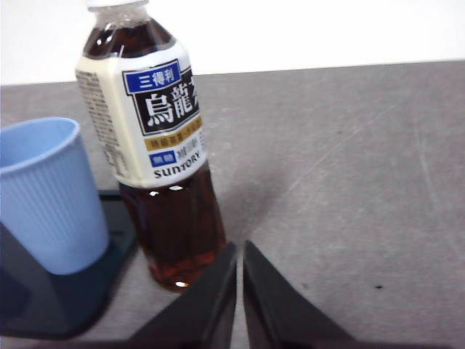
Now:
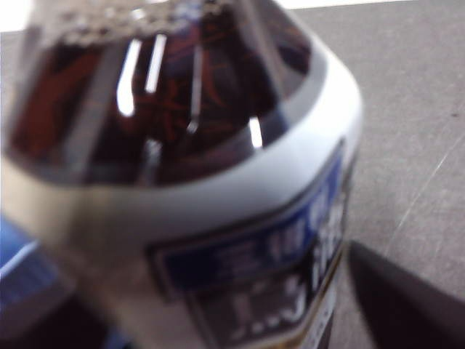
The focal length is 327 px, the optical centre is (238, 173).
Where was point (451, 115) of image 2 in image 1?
[337, 132]
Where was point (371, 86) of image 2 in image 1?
[289, 117]
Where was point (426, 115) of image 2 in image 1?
[321, 132]
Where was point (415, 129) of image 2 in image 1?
[312, 140]
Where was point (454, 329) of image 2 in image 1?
on the gripper
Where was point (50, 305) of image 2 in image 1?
on the gripper
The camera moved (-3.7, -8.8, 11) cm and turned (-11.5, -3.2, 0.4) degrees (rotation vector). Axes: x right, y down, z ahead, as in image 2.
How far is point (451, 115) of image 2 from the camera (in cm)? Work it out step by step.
In image 1: (337, 132)
Lens distortion: small
Corrected for the turn = (337, 132) rotated by (11.5, 3.2, -0.4) degrees = (362, 60)
Disparity in x = 362 - 451 = -89 px
Pixels from centre = 362 - 238 = 124 px
Depth = (focal length · move right - pixels from centre · move ahead) / disparity = (327 · (-3.7) - 124 · 11) / (-89) = (-1209.9 - 1364) / (-89) = -2573.9 / (-89) = 28.9 cm
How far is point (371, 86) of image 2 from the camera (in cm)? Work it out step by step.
In image 1: (289, 117)
Lens distortion: small
Corrected for the turn = (289, 117) rotated by (11.5, 3.2, -0.4) degrees = (311, 45)
Disparity in x = 311 - 371 = -60 px
Pixels from centre = 311 - 238 = 73 px
Depth = (focal length · move right - pixels from centre · move ahead) / disparity = (327 · (-3.7) - 73 · 11) / (-60) = (-1209.9 - 803) / (-60) = -2012.9 / (-60) = 33.5 cm
